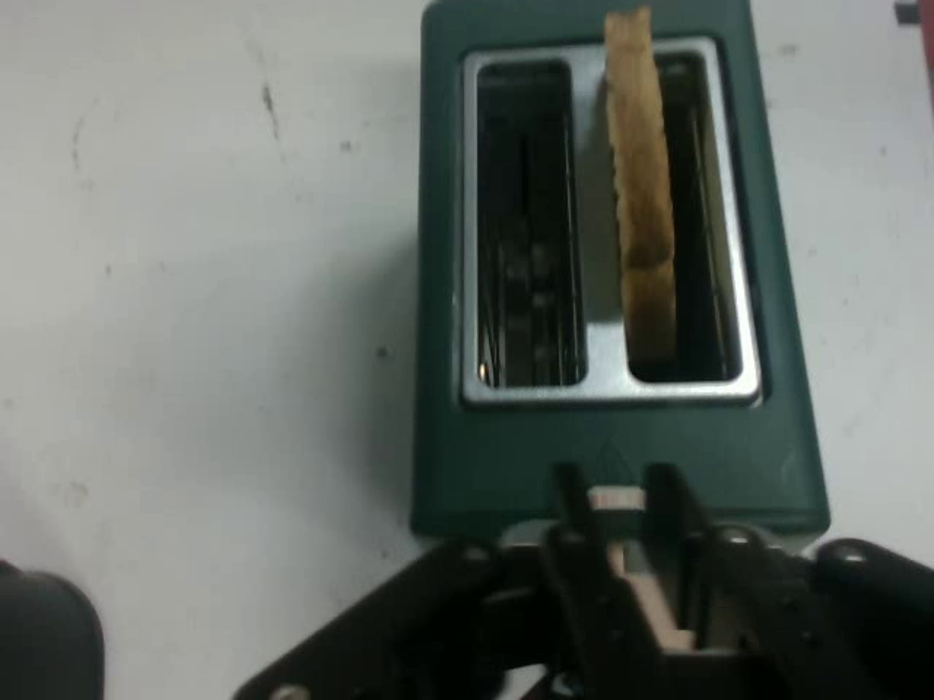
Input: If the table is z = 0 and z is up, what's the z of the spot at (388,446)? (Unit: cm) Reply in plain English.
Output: Its height is 0.0cm.
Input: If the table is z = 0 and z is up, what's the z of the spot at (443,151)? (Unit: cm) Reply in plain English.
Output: It's 16.3cm up.
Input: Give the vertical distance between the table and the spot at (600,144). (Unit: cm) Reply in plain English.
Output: Its height is 16.7cm.
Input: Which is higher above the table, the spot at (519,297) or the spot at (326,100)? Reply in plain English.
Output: It's the spot at (519,297).
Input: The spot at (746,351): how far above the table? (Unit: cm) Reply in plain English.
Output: It's 16.5cm up.
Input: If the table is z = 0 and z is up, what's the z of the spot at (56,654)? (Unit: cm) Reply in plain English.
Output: It's 4.6cm up.
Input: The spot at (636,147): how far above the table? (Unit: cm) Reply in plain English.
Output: Its height is 21.8cm.
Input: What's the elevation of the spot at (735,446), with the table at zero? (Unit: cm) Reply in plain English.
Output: It's 16.6cm up.
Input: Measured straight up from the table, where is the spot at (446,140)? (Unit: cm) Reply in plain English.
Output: Its height is 16.3cm.
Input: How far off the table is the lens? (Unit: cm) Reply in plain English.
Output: The camera is at 43.1cm.
